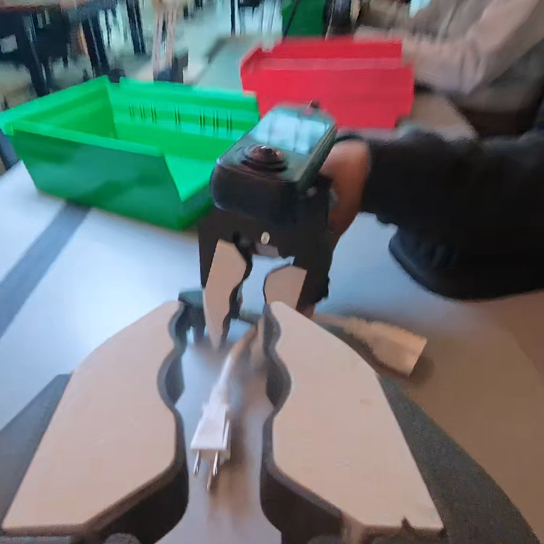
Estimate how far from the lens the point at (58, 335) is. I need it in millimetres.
Approximately 347 millimetres.
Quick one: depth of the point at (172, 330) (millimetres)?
Approximately 108 millimetres.
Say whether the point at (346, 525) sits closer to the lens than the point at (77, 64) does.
Yep.
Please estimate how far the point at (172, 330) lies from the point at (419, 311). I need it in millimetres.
Approximately 325 millimetres.
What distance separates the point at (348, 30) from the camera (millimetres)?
Approximately 999 millimetres.
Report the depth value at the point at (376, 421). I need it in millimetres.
Approximately 81 millimetres.
